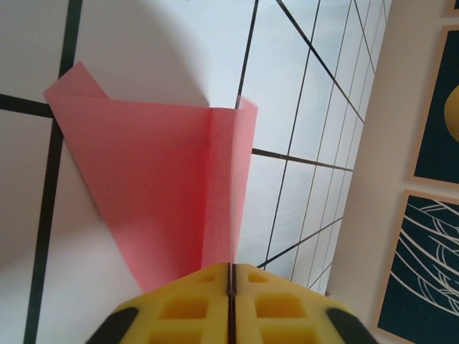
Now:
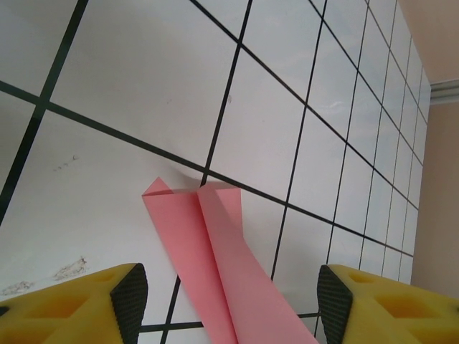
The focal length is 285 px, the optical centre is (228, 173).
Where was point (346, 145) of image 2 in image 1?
[310, 49]
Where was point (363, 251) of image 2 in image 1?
[313, 182]
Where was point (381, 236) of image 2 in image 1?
[330, 160]
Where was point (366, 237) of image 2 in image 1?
[318, 164]
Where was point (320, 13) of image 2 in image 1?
out of view
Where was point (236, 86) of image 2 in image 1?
out of view
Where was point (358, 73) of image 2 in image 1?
out of view
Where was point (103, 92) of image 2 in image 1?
out of view
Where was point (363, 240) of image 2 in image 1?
[315, 168]
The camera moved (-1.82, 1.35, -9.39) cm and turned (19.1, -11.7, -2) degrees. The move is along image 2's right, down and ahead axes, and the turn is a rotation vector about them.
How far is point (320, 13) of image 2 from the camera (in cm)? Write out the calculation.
Same point in image 1: out of view, so can't triangulate
Estimated depth ≈ 29.3 cm
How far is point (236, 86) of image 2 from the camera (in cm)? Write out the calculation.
Same point in image 1: out of view, so can't triangulate
Estimated depth ≈ 20.9 cm
